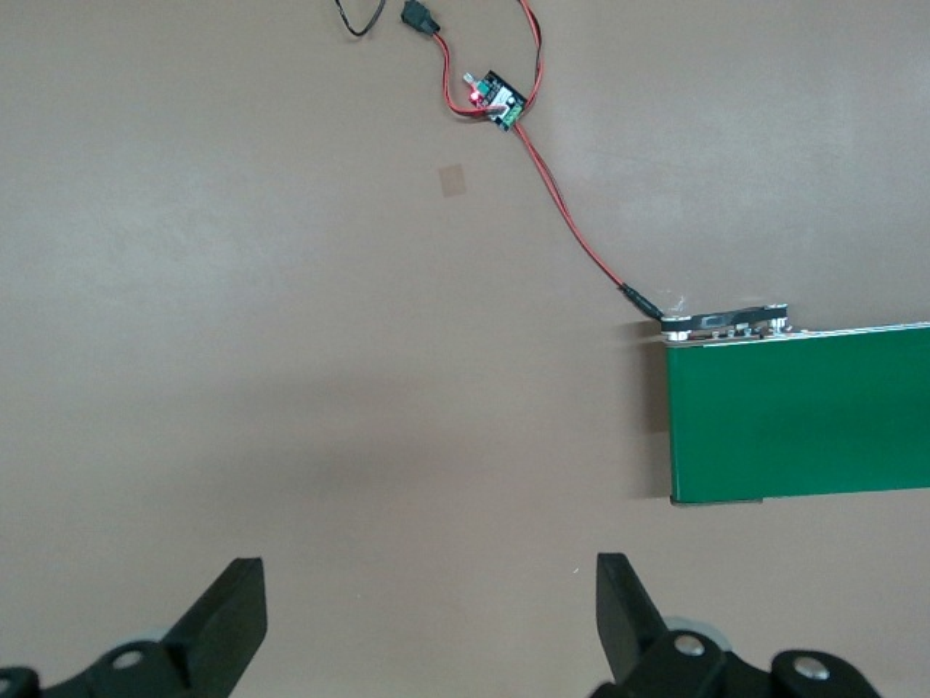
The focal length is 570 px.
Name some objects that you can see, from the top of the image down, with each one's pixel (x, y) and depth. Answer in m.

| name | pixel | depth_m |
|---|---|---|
| small circuit board | [491, 90] | 0.541 |
| black cable connector | [637, 298] | 0.566 |
| small circuit board | [763, 322] | 0.528 |
| green rectangular box | [846, 410] | 0.502 |

